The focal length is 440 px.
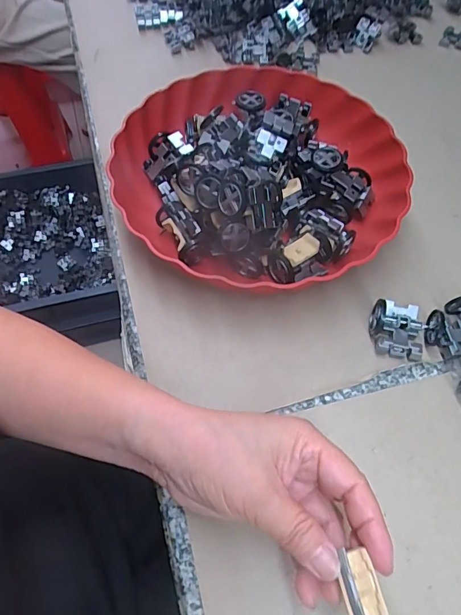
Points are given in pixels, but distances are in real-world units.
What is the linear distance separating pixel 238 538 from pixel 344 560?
0.08 meters

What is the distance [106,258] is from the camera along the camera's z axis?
3.564 feet

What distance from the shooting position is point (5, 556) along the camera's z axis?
0.713ft

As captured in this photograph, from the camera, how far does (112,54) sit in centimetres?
53.8

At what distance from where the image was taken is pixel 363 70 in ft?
1.75

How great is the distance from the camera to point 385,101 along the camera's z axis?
523 mm

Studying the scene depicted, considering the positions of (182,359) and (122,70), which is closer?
(182,359)

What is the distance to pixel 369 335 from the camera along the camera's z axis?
1.122ft

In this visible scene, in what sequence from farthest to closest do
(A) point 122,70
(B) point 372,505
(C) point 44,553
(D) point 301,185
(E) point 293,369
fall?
(A) point 122,70
(D) point 301,185
(E) point 293,369
(C) point 44,553
(B) point 372,505

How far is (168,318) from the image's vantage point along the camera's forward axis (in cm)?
35.0

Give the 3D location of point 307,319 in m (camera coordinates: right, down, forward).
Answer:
(0.059, 0.009, 0.337)

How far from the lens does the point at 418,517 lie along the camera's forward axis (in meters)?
0.28

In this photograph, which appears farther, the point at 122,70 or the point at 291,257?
the point at 122,70

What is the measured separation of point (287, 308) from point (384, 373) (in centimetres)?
8.8

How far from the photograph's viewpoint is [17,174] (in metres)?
1.21

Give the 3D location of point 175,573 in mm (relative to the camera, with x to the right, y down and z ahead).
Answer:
(-33, 160, 263)

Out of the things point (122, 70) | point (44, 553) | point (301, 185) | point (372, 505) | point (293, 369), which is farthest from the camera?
point (122, 70)

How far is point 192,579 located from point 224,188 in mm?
257

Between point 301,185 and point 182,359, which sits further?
point 301,185

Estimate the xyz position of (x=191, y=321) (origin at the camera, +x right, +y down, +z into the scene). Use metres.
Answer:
(-0.031, 0.011, 0.347)

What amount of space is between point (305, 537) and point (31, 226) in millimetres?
1186

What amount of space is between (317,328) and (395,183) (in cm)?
14.7

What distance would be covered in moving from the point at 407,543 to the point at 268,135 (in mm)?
326
